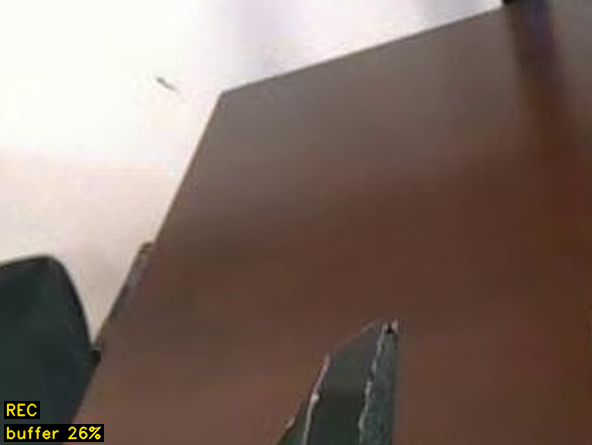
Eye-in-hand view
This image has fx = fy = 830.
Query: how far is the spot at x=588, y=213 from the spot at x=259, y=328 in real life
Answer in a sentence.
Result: A straight line from the spot at x=259, y=328 to the spot at x=588, y=213 would be 172 mm long.
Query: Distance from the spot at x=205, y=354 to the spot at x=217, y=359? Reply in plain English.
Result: Straight-line distance, the spot at x=217, y=359 to the spot at x=205, y=354: 10 mm.
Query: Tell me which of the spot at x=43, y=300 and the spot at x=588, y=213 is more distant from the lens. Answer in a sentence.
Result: Of the spot at x=43, y=300 and the spot at x=588, y=213, the more distant from the viewpoint is the spot at x=43, y=300.
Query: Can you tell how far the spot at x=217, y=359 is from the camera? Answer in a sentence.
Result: The spot at x=217, y=359 has a depth from the camera of 410 mm.
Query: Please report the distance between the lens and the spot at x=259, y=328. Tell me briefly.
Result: The scene depth at the spot at x=259, y=328 is 419 mm.
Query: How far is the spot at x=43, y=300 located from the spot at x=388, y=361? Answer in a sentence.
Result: The estimated distance from the spot at x=388, y=361 to the spot at x=43, y=300 is 952 mm.
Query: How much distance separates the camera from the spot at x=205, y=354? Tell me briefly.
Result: The scene depth at the spot at x=205, y=354 is 417 mm.
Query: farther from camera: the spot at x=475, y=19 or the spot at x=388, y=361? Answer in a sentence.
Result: Out of the spot at x=475, y=19 and the spot at x=388, y=361, the one further from the camera is the spot at x=475, y=19.
